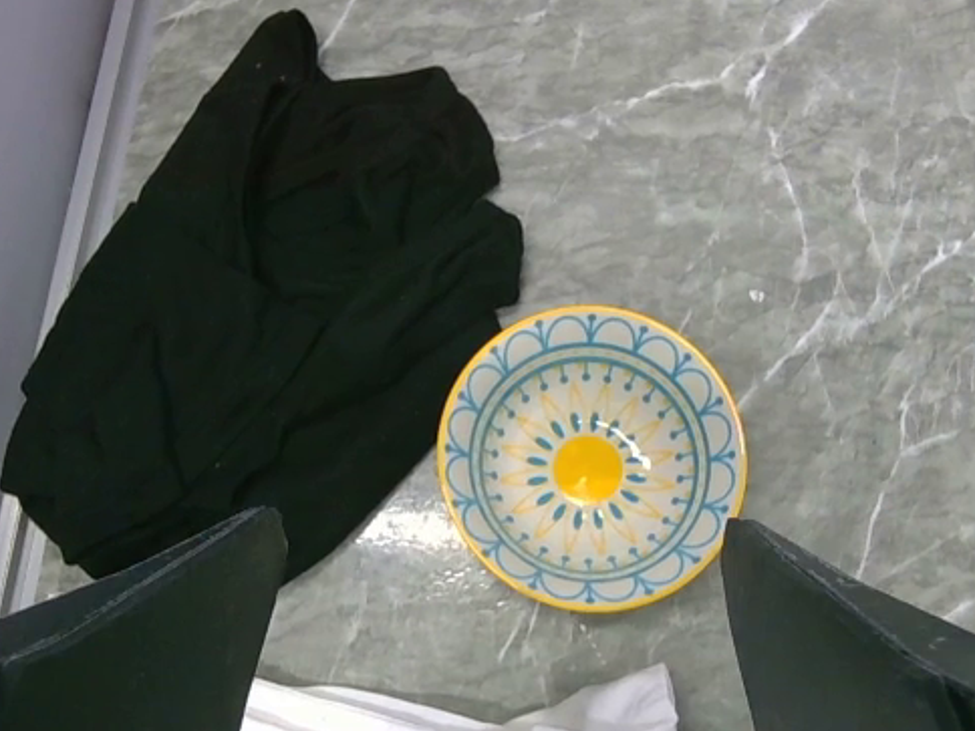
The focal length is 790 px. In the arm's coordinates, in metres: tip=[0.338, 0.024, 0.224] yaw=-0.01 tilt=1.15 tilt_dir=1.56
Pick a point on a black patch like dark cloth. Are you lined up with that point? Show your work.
Black patch like dark cloth: pixel (262, 341)
Going straight down, the gripper lands at: (514, 592)
Offset right in the image ≈ -0.116 m
Offset up in the image ≈ 0.111 m
Image right, in the arm's axes = (cos(yaw), sin(yaw)) = (cos(-0.01), sin(-0.01)) = (1.000, -0.010)
Image up, in the arm's axes = (-sin(yaw), cos(yaw)) = (0.010, 1.000)
Move = offset right × image right + offset up × image up = -0.116 × (1.000, -0.010) + 0.111 × (0.010, 1.000) = (-0.115, 0.112) m
New position = tip + move = (0.338, 0.024) + (-0.115, 0.112) = (0.223, 0.136) m
Distance to move = √((-0.115)² + 0.112²) = 0.161 m
Lined up (within 0.02 m)? 0.161 ≥ 0.02, so no
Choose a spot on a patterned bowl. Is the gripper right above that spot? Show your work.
Patterned bowl: pixel (595, 458)
Going straight down, the gripper lands at: (514, 592)
Offset right in the image ≈ 0.034 m
Offset up in the image ≈ 0.063 m
Image right, in the arm's axes = (cos(yaw), sin(yaw)) = (cos(-0.01), sin(-0.01)) = (1.000, -0.010)
Image up, in the arm's axes = (-sin(yaw), cos(yaw)) = (0.010, 1.000)
Move = offset right × image right + offset up × image up = 0.034 × (1.000, -0.010) + 0.063 × (0.010, 1.000) = (0.035, 0.063) m
New position = tip + move = (0.338, 0.024) + (0.035, 0.063) = (0.373, 0.087) m
Distance to move = √(0.035² + 0.063²) = 0.072 m
Lined up (within 0.02 m)? 0.072 ≥ 0.02, so no
